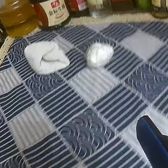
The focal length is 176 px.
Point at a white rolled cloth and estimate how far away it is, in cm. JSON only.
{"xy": [46, 57], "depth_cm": 37.1}
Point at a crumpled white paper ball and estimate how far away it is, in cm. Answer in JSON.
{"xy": [99, 54], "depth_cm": 32.4}
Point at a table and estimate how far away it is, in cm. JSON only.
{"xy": [123, 95], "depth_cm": 29.4}
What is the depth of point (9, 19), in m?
0.48
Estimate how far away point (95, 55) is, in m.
0.32
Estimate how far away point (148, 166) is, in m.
0.20
